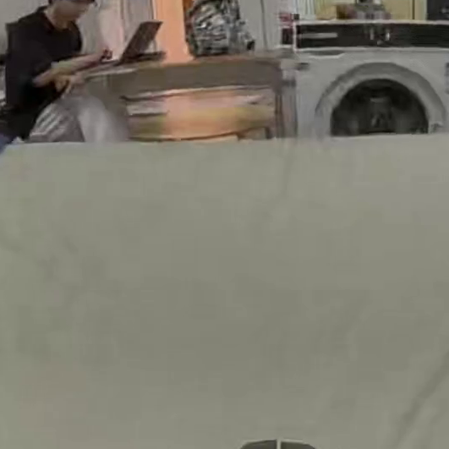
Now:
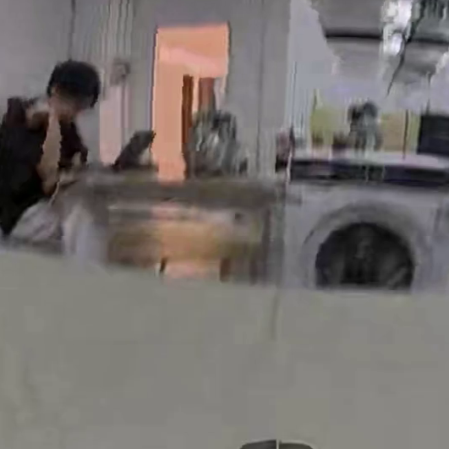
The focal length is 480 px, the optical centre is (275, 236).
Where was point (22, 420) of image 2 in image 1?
[57, 263]
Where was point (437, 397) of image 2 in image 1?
out of view
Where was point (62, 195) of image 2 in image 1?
[75, 93]
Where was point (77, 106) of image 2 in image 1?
[77, 6]
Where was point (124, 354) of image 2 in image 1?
[150, 202]
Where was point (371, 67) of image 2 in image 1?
out of view
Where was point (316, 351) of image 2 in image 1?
[334, 182]
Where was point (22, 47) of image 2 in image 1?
out of view
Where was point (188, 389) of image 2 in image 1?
[213, 219]
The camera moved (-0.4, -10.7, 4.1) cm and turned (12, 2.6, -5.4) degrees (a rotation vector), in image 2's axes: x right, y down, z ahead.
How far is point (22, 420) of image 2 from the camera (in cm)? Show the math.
Match in image 1: (57, 263)
Lens distortion: too large to triangulate
Depth ≈ 53.9 cm
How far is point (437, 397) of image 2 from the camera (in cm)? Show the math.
Match in image 1: out of view, so can't triangulate
Depth ≈ 65.9 cm
